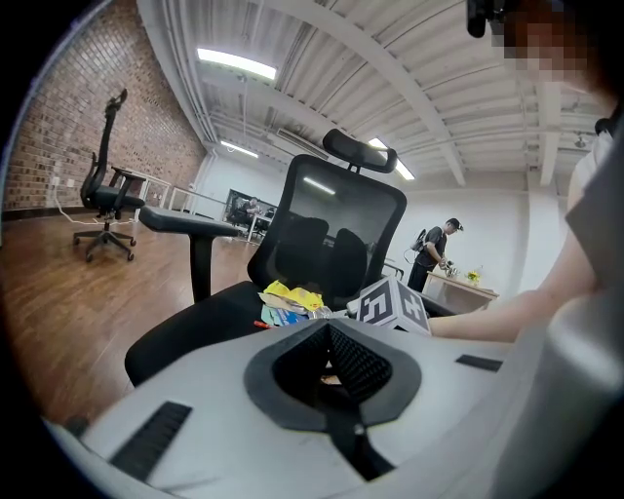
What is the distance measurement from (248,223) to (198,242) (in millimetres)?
4136

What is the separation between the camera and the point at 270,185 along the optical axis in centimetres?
422.7

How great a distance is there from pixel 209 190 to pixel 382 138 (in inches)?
187.32

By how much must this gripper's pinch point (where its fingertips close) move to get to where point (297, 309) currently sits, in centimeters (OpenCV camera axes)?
(-7.6, 13.2, 28.5)

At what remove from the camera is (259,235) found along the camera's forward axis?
4.109 meters

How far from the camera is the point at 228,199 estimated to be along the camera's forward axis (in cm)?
378.6

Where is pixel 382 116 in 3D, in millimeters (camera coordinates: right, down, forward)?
(1018, -2153, 1903)

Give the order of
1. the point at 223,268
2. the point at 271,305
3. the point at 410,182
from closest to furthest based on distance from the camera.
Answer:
the point at 271,305 < the point at 223,268 < the point at 410,182

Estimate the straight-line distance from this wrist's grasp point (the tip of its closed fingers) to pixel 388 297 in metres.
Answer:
0.082

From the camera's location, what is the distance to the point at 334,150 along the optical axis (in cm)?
62.1

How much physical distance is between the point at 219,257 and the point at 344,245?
190.5 cm

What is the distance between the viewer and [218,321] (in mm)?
221

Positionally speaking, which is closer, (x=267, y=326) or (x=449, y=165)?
(x=267, y=326)

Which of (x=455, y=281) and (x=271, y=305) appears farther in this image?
(x=455, y=281)

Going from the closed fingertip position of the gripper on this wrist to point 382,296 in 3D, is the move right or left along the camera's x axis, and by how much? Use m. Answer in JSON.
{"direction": "right", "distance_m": 0.065}

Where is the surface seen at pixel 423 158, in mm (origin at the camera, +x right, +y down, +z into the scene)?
(2089, -1773, 2420)

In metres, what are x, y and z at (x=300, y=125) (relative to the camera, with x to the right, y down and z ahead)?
(-0.478, -2.701, 2.783)

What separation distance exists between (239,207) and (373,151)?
419.2 centimetres

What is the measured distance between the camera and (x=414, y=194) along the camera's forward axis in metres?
3.172

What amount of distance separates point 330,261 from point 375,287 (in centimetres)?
35.3

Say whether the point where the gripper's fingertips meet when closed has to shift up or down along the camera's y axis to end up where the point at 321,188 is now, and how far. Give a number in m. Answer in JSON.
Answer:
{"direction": "up", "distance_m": 0.275}

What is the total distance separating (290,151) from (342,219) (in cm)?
389.4

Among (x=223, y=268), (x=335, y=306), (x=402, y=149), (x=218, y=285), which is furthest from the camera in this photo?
(x=402, y=149)

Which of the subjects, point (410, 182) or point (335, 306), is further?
point (410, 182)

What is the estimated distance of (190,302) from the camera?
2.521ft

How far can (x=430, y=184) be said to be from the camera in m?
2.824

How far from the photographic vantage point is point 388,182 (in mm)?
3466
